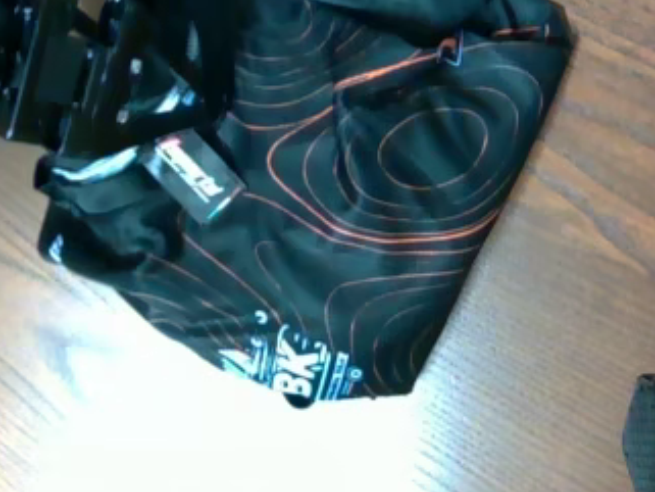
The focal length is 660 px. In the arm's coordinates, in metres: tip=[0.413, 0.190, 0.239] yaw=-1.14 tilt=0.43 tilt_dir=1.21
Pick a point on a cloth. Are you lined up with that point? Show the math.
Cloth: at (396, 72)
Spot straight below the gripper: (443, 204)
Error right in the picture ≈ -0.025 m
Error up in the picture ≈ 0.061 m
Picture right, in the arm's axes = (cos(yaw), sin(yaw)) = (cos(-1.14), sin(-1.14)) = (0.418, -0.909)
Picture up, in the arm's axes = (-sin(yaw), cos(yaw)) = (0.909, 0.418)
Move = error right × picture right + error up × picture up = -0.025 × (0.418, -0.909) + 0.061 × (0.909, 0.418) = (0.045, 0.048) m
New position = tip + move = (0.413, 0.190) + (0.045, 0.048) = (0.458, 0.238) m
Distance to move = √(0.045² + 0.048²) = 0.066 m
Lined up (within 0.02 m)? 0.066 ≥ 0.02, so no
